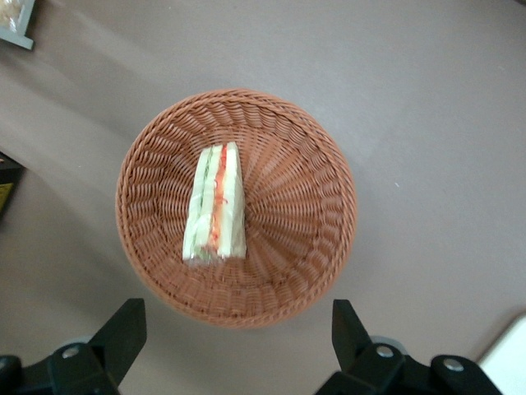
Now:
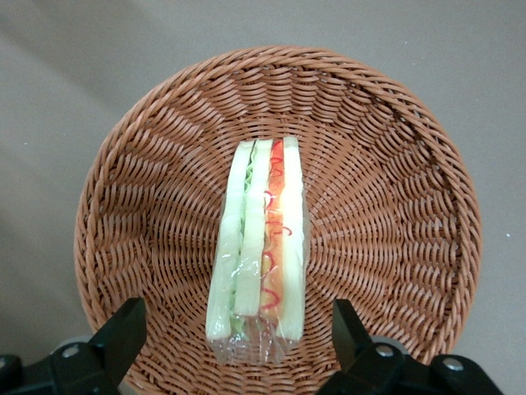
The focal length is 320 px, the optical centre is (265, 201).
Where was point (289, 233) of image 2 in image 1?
[226, 202]
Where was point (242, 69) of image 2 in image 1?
[193, 108]
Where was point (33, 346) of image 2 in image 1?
[105, 287]
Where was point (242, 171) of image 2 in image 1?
[202, 168]
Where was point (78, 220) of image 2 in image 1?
[116, 209]
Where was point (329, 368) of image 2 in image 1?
[281, 282]
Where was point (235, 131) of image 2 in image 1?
[201, 141]
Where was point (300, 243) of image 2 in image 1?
[232, 208]
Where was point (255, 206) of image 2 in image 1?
[208, 189]
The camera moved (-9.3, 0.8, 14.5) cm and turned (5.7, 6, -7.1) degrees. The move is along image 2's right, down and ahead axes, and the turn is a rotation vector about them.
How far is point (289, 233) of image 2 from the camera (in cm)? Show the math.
Same point in image 1: (226, 202)
Lens distortion: small
Corrected for the turn = (226, 202) rotated by (-5.7, -6, 7.1) degrees = (189, 227)
Shift in x = 189 − 289 = -100 px
Pixels from centre = 189 − 265 = -76 px
Depth = (focal length × move right − pixels from centre × move ahead) / shift = (320 × (-9.3) − (-76) × 14.5) / (-100) = (-2976 − (-1102)) / (-100) = -1874 / (-100) = 18.7 cm
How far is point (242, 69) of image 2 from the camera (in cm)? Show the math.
Same point in image 1: (193, 108)
Lens distortion: small
Corrected for the turn = (193, 108) rotated by (-5.7, -6, 7.1) degrees = (169, 129)
Shift in x = 169 − 242 = -73 px
Pixels from centre = 169 − 265 = -96 px
Depth = (focal length × move right − pixels from centre × move ahead) / shift = (320 × (-9.3) − (-96) × 14.5) / (-73) = (-2976 − (-1392)) / (-73) = -1584 / (-73) = 21.7 cm
